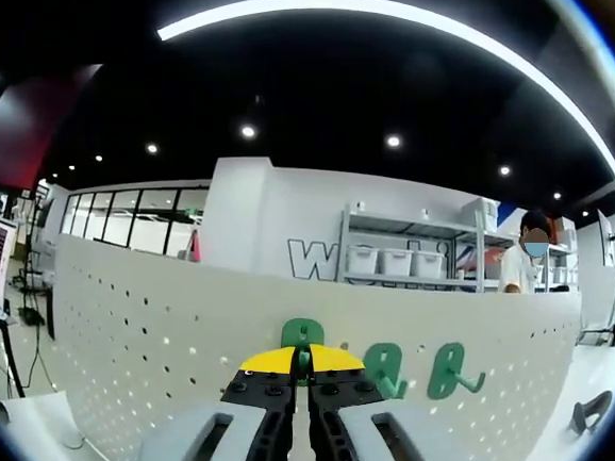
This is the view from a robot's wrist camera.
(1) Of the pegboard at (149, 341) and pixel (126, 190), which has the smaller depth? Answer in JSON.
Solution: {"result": "pegboard at (149, 341)"}
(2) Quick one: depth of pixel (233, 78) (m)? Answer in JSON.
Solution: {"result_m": 1.93}
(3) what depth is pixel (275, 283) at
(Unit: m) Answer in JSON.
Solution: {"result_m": 0.14}
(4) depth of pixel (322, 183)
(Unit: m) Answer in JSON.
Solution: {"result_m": 2.81}
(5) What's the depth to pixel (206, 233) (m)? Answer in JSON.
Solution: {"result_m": 2.48}
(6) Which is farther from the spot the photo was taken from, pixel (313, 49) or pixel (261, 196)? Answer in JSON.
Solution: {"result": "pixel (261, 196)"}
